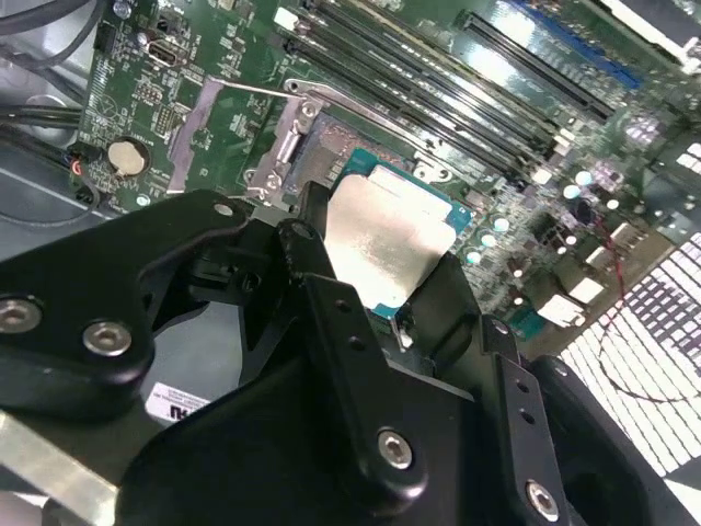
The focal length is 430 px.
[request] how far away is point x=558, y=492 from the camera in this shot
No need to be exact.
[reply] 70 mm
[request] How far from point x=272, y=110 is point x=176, y=127? No need to be exact.
[reply] 55 mm
[request] From where this photo was taken, how far away is point x=176, y=127? No need to be exact.
[reply] 237 mm
